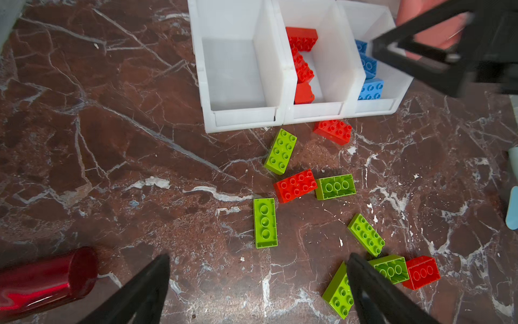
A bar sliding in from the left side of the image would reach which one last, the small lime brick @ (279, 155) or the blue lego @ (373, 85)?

The blue lego

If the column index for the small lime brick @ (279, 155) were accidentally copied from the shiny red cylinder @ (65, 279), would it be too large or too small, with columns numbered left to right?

Too small

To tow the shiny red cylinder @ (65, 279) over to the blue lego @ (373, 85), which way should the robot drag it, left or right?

Right

